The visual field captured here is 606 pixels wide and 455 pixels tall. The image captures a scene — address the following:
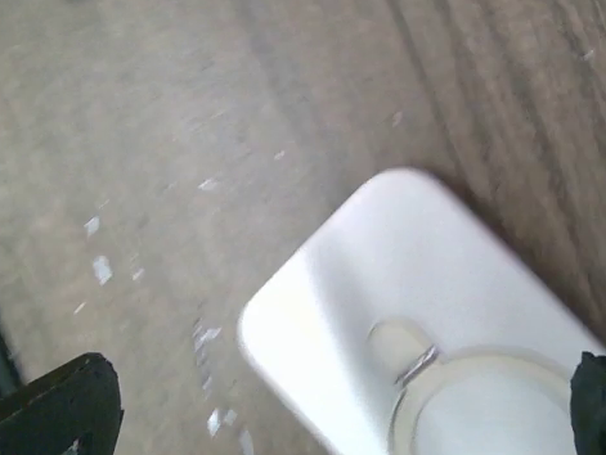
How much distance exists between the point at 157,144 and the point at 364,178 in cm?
6.9

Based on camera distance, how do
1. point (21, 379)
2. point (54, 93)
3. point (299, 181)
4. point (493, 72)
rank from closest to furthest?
point (493, 72)
point (299, 181)
point (54, 93)
point (21, 379)

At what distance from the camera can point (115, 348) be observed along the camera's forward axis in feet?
0.597

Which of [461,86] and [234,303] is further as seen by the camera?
[234,303]

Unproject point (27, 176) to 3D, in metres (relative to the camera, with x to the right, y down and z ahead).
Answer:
(-0.097, -0.018, 0.183)

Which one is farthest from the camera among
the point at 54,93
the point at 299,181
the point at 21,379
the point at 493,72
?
the point at 21,379

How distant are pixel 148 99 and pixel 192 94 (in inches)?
0.62

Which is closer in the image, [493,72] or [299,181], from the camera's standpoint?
[493,72]

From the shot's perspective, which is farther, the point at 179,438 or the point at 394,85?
the point at 179,438

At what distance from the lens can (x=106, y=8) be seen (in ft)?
0.532

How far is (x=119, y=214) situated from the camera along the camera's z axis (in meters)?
0.173

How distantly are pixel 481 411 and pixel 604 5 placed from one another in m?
0.109

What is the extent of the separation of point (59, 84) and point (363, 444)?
0.151 m

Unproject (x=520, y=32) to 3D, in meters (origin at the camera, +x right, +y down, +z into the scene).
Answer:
(0.057, -0.051, 0.124)

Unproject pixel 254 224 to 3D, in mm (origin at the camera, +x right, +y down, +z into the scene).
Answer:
(-15, -1, 157)

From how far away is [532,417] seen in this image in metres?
0.129

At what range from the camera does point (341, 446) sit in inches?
5.73

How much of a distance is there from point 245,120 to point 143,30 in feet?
0.147

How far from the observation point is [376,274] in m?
0.135

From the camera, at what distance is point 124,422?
18.6 centimetres

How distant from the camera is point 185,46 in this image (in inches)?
6.12

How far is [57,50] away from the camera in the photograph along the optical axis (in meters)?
0.171

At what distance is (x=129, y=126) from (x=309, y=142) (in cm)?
6.2
